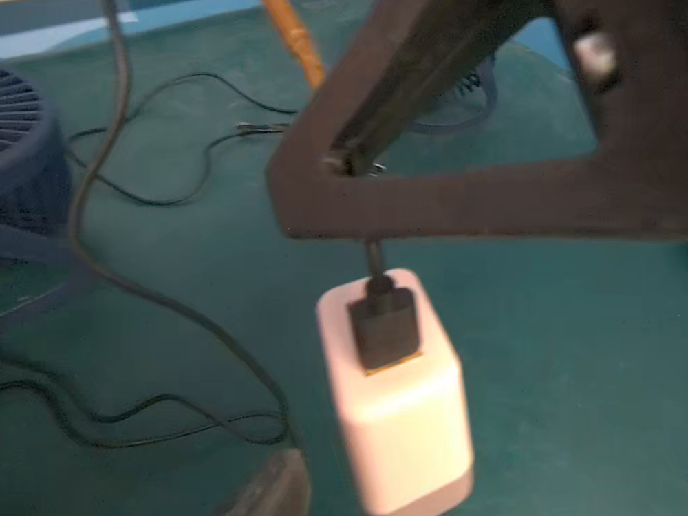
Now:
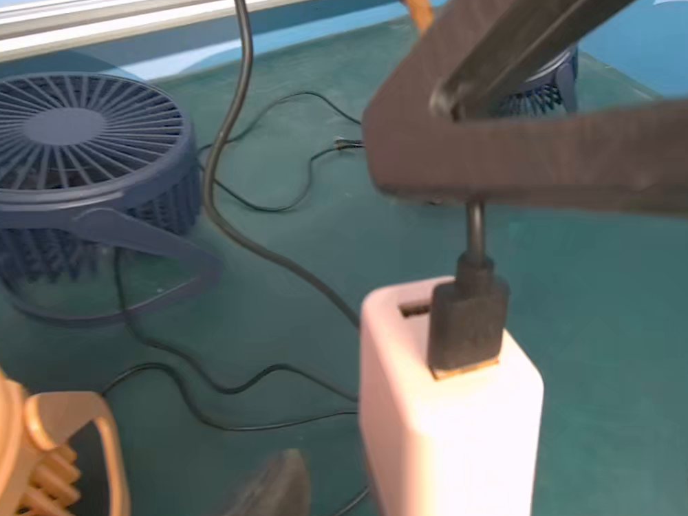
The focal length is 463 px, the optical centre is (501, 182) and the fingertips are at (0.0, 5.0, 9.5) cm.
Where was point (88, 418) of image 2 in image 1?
out of view
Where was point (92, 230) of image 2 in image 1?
out of view
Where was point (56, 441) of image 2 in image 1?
out of view
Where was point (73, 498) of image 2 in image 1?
out of view
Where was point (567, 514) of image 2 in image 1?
[490, 492]
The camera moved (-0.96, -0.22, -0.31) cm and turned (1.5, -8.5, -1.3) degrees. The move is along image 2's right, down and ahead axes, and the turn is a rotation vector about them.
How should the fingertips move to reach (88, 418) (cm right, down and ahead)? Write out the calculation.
Same point in image 1: out of view, so can't triangulate
Depth ≈ 21.2 cm
Right of the camera ≈ -19.0 cm
Down from the camera ≈ 10.1 cm
From the fingertips = (right, down, depth) − fingertips = (-19.0, 10.1, 21.2) − (0.0, 5.0, 9.5) = (-19.0, 5.1, 11.7) cm
Between the fingers? no
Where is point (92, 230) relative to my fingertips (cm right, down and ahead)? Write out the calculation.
Same point in image 1: out of view, so can't triangulate
Depth ≈ 23.9 cm
Right of the camera ≈ -21.1 cm
Down from the camera ≈ 2.2 cm
From the fingertips = (right, down, depth) − fingertips = (-21.1, 2.2, 23.9) − (0.0, 5.0, 9.5) = (-21.1, -2.8, 14.4) cm
Between the fingers? no
